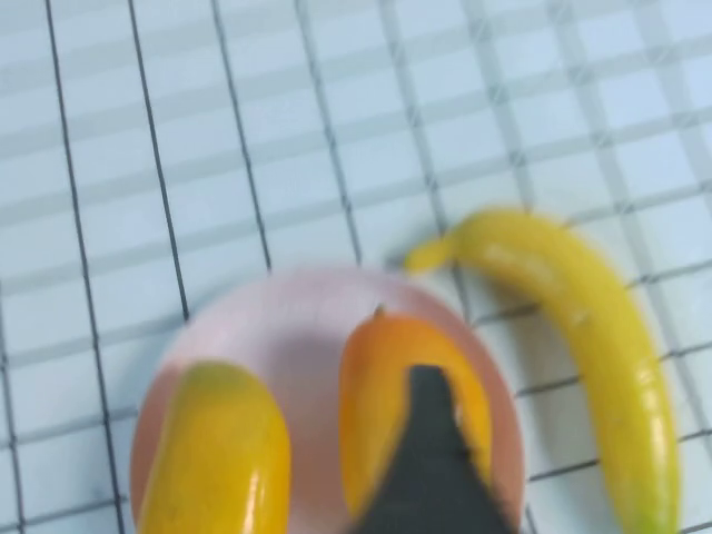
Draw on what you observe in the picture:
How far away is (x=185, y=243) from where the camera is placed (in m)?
0.377

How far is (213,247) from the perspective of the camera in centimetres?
37.5

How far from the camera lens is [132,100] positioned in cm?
40.4

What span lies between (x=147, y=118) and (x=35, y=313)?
12.9 cm

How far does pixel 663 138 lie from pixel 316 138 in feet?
0.639

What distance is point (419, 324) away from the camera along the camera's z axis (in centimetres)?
30.6

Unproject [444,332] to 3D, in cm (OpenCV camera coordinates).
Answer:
(4.8, 2.9, 34.7)

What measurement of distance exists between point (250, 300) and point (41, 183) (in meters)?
0.145

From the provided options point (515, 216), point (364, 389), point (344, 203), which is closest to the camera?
point (364, 389)

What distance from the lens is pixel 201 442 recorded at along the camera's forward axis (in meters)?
0.286

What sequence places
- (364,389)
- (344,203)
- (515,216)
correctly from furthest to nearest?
(344,203), (515,216), (364,389)

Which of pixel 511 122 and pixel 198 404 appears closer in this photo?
pixel 198 404

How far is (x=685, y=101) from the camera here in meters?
0.383

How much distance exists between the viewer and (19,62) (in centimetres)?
41.5

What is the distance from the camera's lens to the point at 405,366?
290 millimetres

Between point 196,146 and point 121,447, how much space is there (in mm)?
173

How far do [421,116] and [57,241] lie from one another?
0.719 feet

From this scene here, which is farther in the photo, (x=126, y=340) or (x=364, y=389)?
(x=126, y=340)

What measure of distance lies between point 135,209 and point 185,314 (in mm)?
70

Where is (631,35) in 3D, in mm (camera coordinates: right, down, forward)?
(163, -141, 396)

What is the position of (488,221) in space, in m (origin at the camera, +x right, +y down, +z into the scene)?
(0.069, -0.027, 0.340)

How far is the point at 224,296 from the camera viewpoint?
1.197 feet

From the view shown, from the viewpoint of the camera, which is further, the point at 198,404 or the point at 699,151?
the point at 699,151
